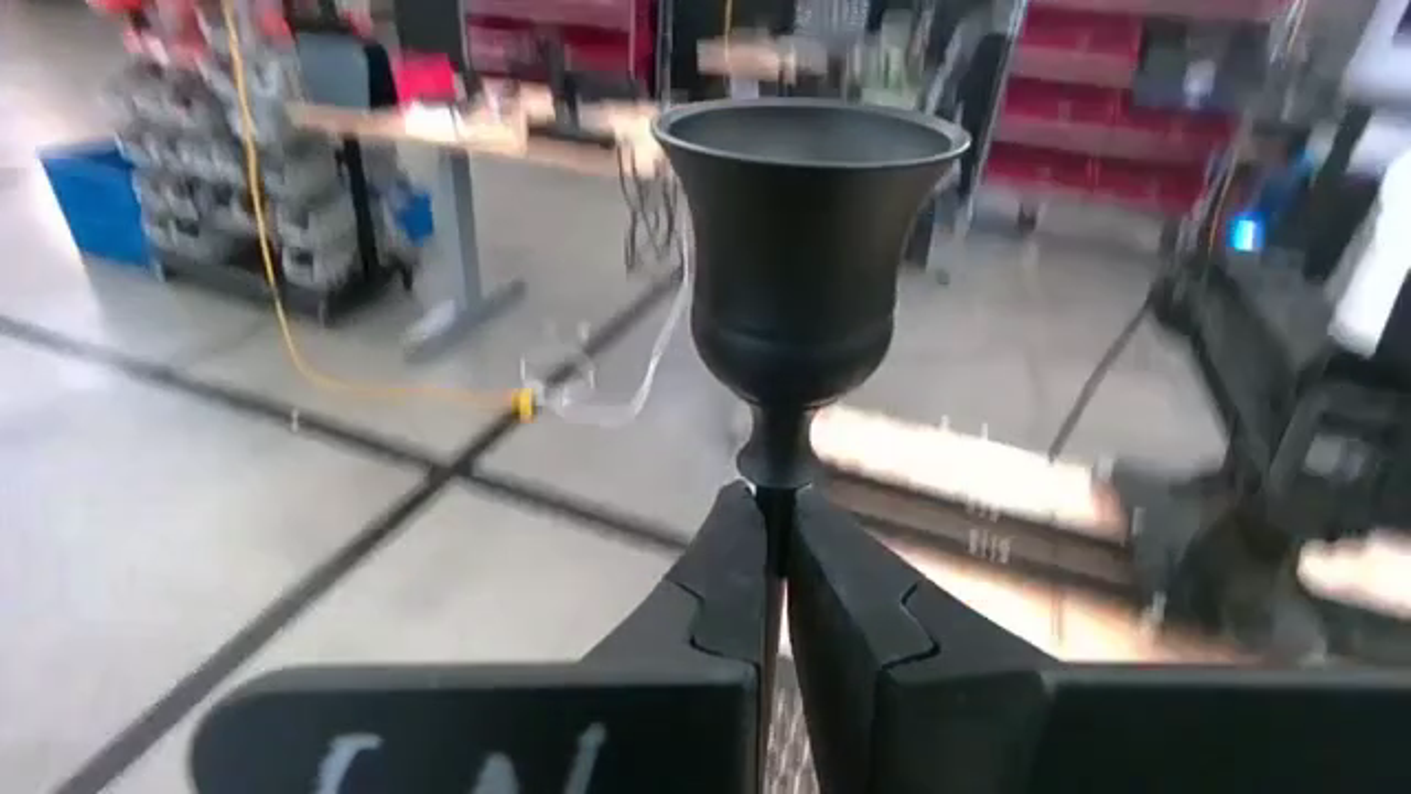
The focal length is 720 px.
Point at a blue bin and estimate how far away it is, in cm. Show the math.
Location: (100, 199)
Endpoints: (81, 141), (109, 262)
Span in the image = √((109 - 81)² + (262 - 141)²) = 124 px
True span ≈ 48.8 cm
Depth = focal length · true span / span in the image = 720 · 48.8 / 124 = 283.4 cm
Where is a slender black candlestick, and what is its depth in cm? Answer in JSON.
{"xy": [799, 263], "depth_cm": 8.2}
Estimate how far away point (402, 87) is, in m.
2.155
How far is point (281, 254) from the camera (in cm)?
253.5
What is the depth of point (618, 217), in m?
3.879
